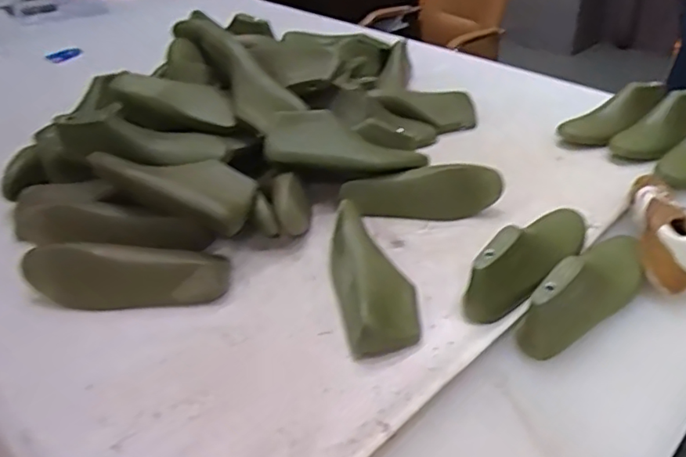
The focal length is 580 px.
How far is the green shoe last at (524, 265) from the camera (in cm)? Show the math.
Edge pixels: (462, 312), (578, 211)
Real span ≈ 21.9 cm
Apparent span = √((578 - 462)² + (312 - 211)²) = 154 px
Depth = focal length · real span / apparent span = 580 · 21.9 / 154 = 82.5 cm
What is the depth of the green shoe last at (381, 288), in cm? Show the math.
Edge pixels: (344, 199), (386, 354)
Real span ≈ 22.3 cm
Apparent span = √((386 - 344)² + (354 - 199)²) = 161 px
Depth = focal length · real span / apparent span = 580 · 22.3 / 161 = 80.3 cm
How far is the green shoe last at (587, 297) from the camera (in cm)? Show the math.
Edge pixels: (515, 341), (640, 250)
Real span ≈ 20.4 cm
Apparent span = √((640 - 515)² + (341 - 250)²) = 155 px
Depth = focal length · real span / apparent span = 580 · 20.4 / 155 = 76.3 cm
